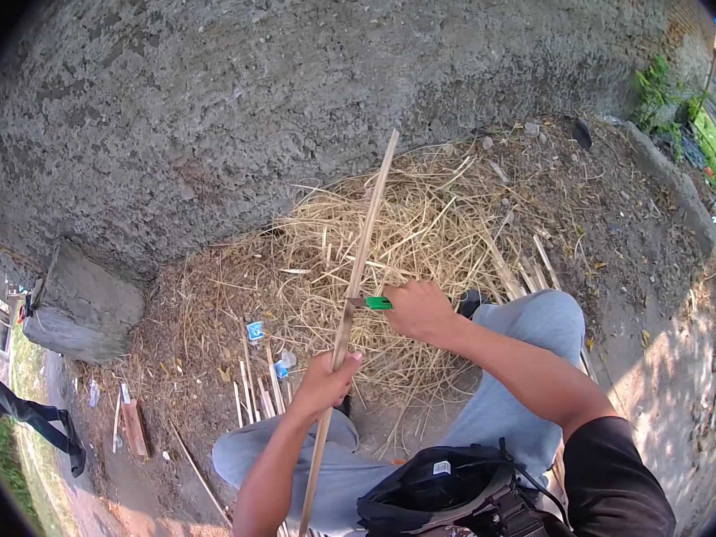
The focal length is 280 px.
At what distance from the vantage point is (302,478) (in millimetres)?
347

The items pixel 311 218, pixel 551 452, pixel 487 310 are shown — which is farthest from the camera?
pixel 311 218

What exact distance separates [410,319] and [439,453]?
206mm

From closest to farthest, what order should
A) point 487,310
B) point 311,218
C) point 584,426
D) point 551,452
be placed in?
1. point 584,426
2. point 551,452
3. point 487,310
4. point 311,218

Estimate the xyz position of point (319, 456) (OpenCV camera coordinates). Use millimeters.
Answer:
(-62, 284, 345)

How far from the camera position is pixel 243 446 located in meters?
0.330

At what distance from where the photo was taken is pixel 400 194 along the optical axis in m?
0.985

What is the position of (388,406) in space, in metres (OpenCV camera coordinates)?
(0.087, 0.408, 0.741)

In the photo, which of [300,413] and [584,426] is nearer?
[584,426]

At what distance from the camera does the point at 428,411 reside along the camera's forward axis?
2.332 feet

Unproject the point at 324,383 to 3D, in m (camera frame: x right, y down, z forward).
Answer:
(-0.045, 0.150, 0.341)

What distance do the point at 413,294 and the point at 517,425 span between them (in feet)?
0.882

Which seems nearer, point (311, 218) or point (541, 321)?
point (541, 321)

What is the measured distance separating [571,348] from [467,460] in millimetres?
219

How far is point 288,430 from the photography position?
0.308 metres

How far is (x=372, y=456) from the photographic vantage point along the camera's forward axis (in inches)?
26.89

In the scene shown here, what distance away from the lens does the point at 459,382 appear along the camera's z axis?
29.27 inches

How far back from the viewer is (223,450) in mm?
327

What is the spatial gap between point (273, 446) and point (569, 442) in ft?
1.242

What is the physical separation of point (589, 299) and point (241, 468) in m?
1.074

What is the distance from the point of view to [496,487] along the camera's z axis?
0.742 ft

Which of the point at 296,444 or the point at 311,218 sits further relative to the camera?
the point at 311,218

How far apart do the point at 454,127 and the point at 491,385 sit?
0.987 meters
